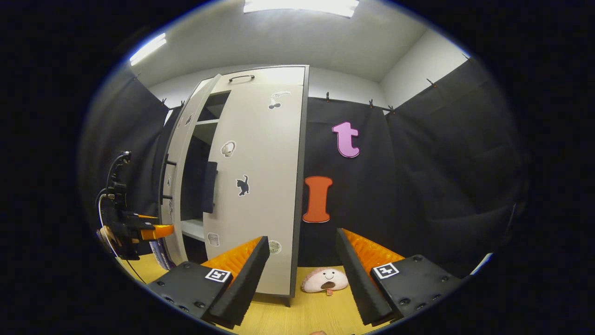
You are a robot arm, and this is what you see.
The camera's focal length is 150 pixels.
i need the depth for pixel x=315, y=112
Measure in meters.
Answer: ~1.003 meters
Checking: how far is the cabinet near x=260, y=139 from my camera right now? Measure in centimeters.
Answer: ~37.3 centimeters
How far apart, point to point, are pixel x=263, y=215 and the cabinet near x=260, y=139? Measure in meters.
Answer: ~0.217 meters
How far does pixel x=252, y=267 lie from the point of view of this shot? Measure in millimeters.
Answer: ~85 millimeters
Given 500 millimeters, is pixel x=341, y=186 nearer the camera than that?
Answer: No
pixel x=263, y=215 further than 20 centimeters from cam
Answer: Yes
